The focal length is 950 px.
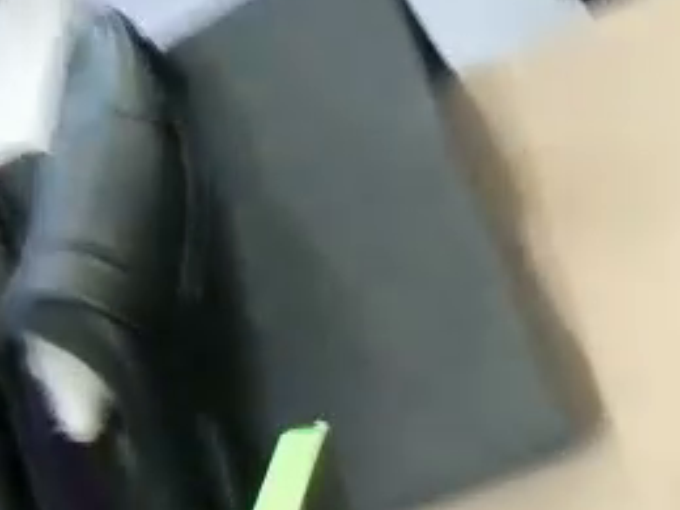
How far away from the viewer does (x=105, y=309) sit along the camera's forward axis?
0.365m

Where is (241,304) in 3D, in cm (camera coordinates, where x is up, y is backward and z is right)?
(-2.3, -42.9, -4.5)

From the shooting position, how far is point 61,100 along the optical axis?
45.3 centimetres

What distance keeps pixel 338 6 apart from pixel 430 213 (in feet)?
0.334

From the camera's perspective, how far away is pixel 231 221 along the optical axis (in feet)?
1.417

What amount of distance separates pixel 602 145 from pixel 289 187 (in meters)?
0.154

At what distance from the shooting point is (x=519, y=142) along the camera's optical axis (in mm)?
472

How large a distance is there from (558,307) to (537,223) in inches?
1.74

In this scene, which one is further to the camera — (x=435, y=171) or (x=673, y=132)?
(x=673, y=132)

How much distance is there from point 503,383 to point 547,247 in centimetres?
10.3

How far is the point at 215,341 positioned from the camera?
1.423ft

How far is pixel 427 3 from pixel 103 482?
58.25 inches

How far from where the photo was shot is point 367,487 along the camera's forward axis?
1.294 feet

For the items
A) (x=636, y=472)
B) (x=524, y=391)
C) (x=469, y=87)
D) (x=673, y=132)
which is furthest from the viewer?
(x=469, y=87)

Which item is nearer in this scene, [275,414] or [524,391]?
[524,391]

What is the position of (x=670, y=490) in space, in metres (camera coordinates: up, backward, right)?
(-0.104, -0.385, 0.139)

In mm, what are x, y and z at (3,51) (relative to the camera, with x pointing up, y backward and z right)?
(535, -2474, -941)

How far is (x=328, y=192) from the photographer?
0.408 meters

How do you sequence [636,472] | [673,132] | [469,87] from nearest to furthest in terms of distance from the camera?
[636,472], [673,132], [469,87]

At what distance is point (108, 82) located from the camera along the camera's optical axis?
1.410 feet

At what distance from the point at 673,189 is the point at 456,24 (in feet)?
4.366

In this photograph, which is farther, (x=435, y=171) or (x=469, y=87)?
(x=469, y=87)

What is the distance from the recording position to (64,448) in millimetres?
397
